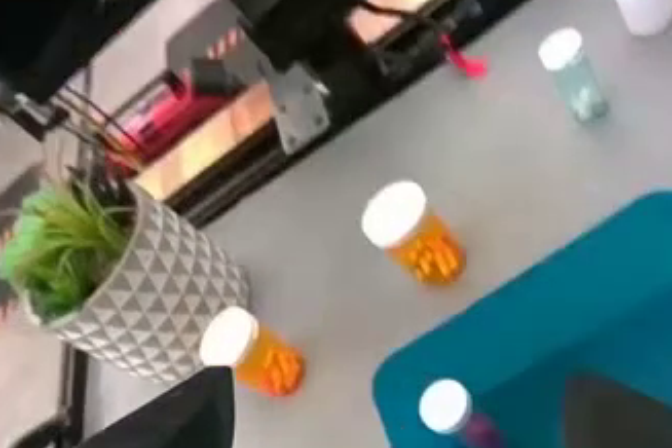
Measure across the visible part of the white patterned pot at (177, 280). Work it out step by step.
Real span ≈ 11.8 cm
Edge pixels: (116, 364), (196, 230)
Apparent span = √((196 - 116)² + (364 - 230)²) = 156 px
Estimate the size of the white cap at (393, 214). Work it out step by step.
Real span ≈ 4.6 cm
Edge pixels: (368, 239), (421, 187)
Apparent span = √((421 - 368)² + (239 - 187)²) = 74 px
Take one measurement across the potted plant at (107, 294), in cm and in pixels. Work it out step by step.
Real span ≈ 12.0 cm
Edge pixels: (74, 344), (166, 206)
Apparent span = √((166 - 74)² + (344 - 206)²) = 166 px
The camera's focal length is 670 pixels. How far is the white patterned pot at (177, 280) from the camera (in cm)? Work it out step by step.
Distance = focal length · real span / apparent span = 670 · 11.8 / 156 = 50.7 cm
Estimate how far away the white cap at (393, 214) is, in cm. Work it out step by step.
Distance = focal length · real span / apparent span = 670 · 4.6 / 74 = 41.6 cm
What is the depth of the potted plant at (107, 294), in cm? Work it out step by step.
Distance = focal length · real span / apparent span = 670 · 12.0 / 166 = 48.4 cm
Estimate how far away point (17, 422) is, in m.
2.172
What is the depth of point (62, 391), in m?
0.607
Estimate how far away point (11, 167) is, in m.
3.246
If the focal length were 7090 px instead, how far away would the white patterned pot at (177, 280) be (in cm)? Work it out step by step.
Distance = focal length · real span / apparent span = 7090 · 11.8 / 156 = 536.3 cm
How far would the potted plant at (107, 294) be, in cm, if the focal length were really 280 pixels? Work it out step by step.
Distance = focal length · real span / apparent span = 280 · 12.0 / 166 = 20.2 cm
